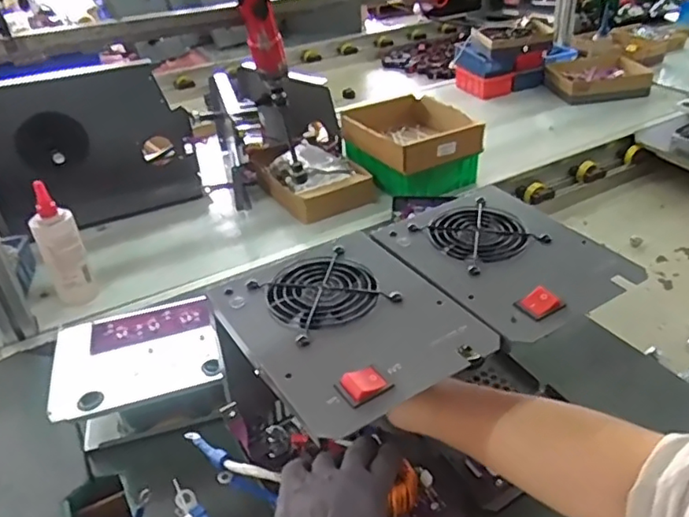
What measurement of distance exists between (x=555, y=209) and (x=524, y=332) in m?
0.765

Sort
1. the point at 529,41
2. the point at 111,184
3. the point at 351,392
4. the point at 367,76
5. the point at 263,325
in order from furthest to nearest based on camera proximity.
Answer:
the point at 367,76
the point at 529,41
the point at 111,184
the point at 263,325
the point at 351,392

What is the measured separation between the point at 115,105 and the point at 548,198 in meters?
0.784

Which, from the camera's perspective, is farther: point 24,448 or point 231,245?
point 231,245

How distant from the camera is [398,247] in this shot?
19.89 inches

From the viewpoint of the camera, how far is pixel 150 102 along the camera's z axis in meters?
1.045

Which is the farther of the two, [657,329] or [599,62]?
[599,62]

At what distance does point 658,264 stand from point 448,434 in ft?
2.234

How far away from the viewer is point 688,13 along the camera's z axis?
1725 millimetres

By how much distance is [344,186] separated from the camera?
997 millimetres

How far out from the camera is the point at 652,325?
843mm

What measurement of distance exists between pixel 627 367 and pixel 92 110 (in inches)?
36.01

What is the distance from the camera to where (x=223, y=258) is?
0.907 m

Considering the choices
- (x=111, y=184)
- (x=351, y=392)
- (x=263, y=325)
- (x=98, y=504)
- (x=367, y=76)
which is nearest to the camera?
(x=351, y=392)

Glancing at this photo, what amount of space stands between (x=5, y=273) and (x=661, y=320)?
0.896 m

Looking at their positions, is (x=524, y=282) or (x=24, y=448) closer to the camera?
(x=524, y=282)

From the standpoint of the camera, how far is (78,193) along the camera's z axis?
1043 millimetres

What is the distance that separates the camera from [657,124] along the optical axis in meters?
1.164

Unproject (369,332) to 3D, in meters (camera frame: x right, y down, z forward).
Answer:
(0.018, 0.053, 0.420)

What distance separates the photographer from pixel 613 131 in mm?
1240

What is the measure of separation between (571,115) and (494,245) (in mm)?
969

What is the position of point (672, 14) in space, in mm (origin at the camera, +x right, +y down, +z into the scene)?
(1022, -760, 1787)

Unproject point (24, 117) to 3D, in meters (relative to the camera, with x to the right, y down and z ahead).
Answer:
(-0.518, -0.227, 0.973)
